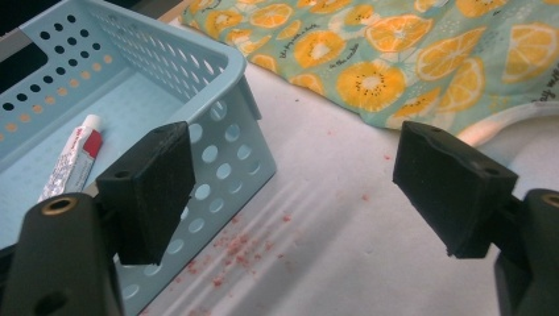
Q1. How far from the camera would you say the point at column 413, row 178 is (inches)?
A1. 3.9 in

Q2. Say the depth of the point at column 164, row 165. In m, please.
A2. 0.082 m

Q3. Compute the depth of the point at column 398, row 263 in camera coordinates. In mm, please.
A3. 134 mm

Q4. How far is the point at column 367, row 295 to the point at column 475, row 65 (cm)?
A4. 14.6 cm

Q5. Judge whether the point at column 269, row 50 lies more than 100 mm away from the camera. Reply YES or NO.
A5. YES

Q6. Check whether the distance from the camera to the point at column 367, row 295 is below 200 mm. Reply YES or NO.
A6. YES

